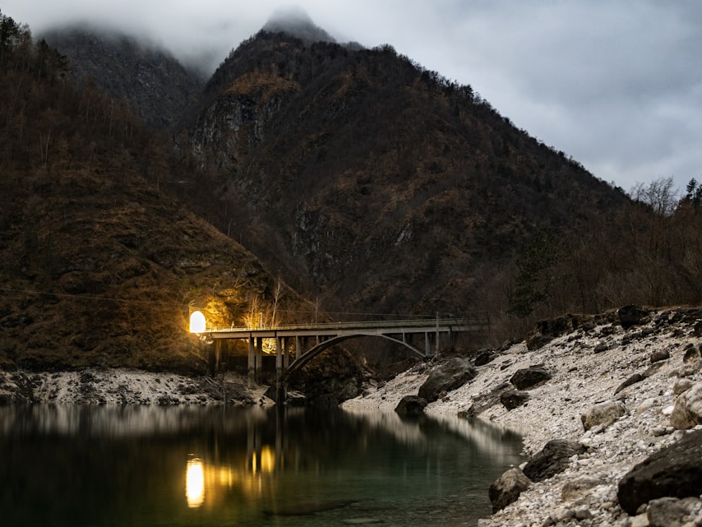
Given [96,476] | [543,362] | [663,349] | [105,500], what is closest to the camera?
[105,500]

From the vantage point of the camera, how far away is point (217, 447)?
37519mm

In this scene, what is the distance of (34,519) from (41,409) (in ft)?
176

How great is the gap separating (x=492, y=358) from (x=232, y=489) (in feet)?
145

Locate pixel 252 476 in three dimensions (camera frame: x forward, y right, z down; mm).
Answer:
(26300, -3766, 8170)

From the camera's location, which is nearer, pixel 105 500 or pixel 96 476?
pixel 105 500

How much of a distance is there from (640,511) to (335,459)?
71.4 ft

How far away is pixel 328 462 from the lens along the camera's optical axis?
99.7 feet

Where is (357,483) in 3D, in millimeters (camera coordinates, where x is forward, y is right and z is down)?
(23971, 245, 7703)

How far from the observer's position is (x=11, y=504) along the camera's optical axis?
2103 cm

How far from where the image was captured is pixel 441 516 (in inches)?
692

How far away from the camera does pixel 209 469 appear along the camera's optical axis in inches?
1118

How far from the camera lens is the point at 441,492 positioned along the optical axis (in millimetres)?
21094

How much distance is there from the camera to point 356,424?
170 ft

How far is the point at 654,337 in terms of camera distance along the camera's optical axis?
4071 cm

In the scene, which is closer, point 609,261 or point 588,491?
point 588,491

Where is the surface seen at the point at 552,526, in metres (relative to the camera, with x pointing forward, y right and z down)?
(12.40, 3.65, 4.76)

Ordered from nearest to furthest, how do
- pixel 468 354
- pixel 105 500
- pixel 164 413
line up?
pixel 105 500 < pixel 164 413 < pixel 468 354

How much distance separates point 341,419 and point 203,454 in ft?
86.0

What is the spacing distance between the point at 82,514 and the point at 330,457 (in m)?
14.7

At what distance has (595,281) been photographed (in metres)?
73.7

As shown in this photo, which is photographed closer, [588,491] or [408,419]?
[588,491]

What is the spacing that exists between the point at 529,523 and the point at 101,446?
30.0 m
